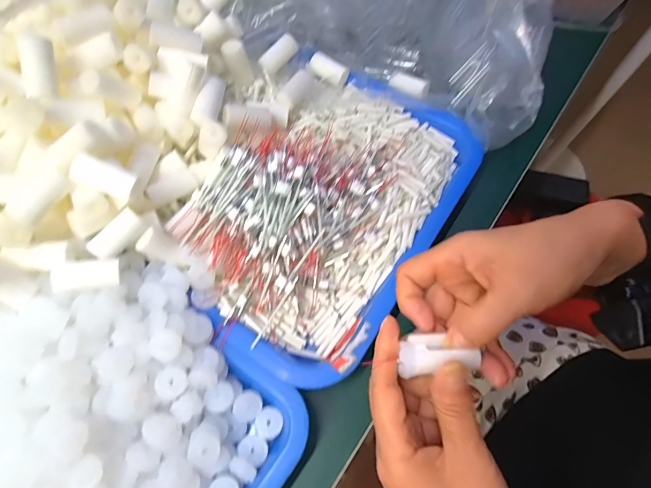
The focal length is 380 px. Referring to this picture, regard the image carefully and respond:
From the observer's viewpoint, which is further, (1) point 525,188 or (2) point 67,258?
(1) point 525,188

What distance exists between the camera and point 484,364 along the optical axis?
0.237 m

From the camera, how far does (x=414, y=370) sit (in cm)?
22.8

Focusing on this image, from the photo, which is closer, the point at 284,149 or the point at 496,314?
the point at 496,314

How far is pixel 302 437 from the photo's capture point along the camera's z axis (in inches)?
10.57

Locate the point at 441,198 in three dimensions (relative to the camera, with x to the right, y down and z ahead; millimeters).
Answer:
(105, -41, 342)

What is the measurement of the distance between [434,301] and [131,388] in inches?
8.45

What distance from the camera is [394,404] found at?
0.219m

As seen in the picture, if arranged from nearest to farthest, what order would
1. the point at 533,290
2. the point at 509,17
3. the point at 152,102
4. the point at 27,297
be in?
the point at 533,290 < the point at 27,297 < the point at 152,102 < the point at 509,17

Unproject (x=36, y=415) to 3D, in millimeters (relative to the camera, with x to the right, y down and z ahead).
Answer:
(-176, 104, 230)

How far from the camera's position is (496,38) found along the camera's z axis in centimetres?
37.2

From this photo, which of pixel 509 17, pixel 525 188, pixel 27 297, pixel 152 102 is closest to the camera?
pixel 27 297

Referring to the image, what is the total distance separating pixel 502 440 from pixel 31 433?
434 mm

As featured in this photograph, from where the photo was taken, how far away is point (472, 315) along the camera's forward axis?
227 millimetres

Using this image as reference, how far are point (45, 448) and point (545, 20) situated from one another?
0.546m

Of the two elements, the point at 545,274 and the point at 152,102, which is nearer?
the point at 545,274

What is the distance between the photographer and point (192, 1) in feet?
1.090

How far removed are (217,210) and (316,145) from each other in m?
0.119

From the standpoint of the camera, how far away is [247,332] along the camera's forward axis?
0.303 metres

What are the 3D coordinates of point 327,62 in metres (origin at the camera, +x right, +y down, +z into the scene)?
(0.002, -0.191, 0.399)

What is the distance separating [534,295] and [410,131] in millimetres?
223

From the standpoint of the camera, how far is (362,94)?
402mm

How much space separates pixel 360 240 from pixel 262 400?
150 millimetres
